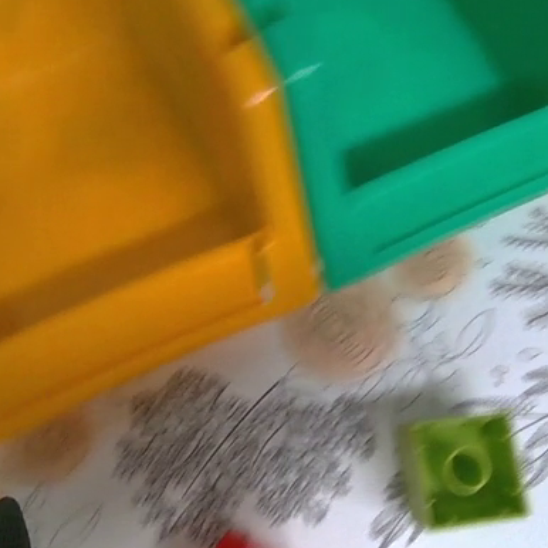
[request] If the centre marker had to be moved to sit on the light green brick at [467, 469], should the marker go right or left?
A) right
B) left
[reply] A
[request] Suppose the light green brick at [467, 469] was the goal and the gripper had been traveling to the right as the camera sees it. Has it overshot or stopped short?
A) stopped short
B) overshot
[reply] A
